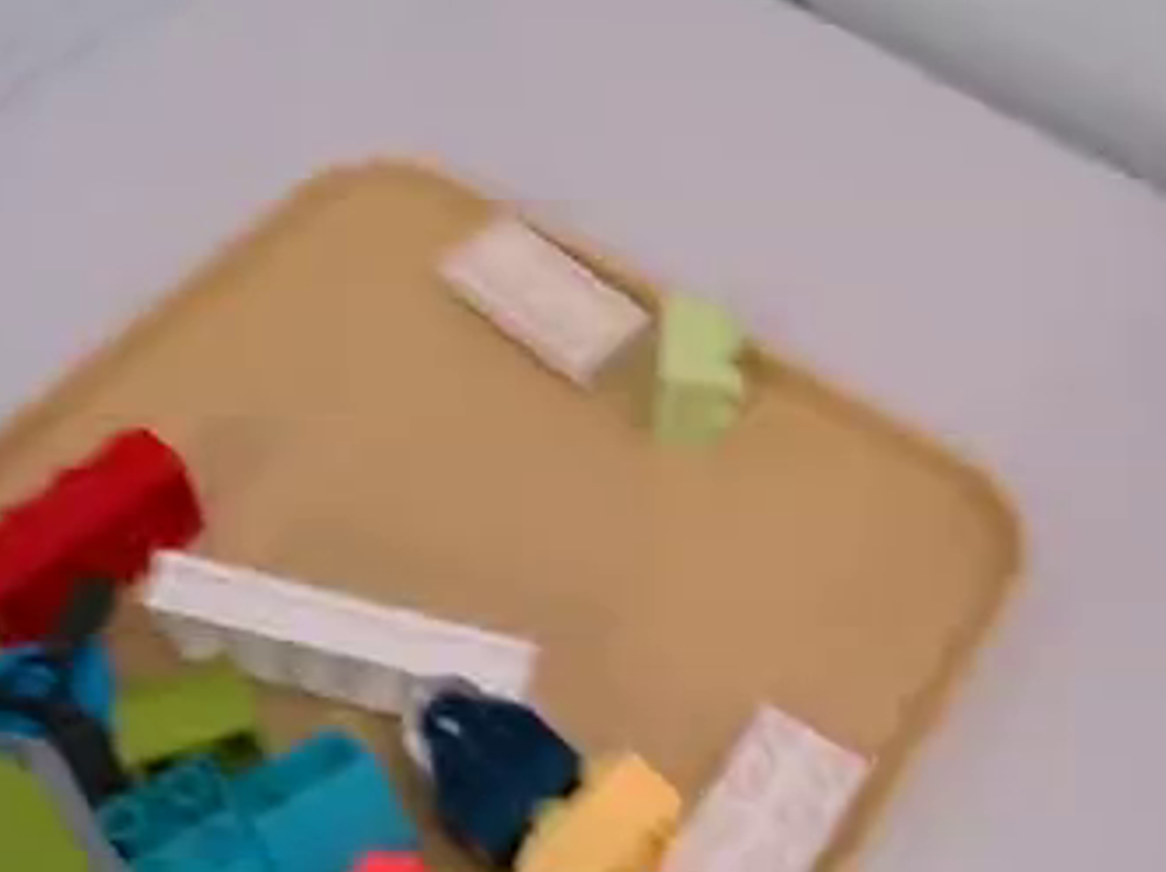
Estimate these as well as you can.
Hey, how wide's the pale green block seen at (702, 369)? I'd put it at 0.026 metres.
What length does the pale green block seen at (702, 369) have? around 0.044 metres
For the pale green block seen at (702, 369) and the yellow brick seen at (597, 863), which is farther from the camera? I'd go with the pale green block.
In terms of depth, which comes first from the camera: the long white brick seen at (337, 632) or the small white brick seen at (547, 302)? The long white brick sits closer.
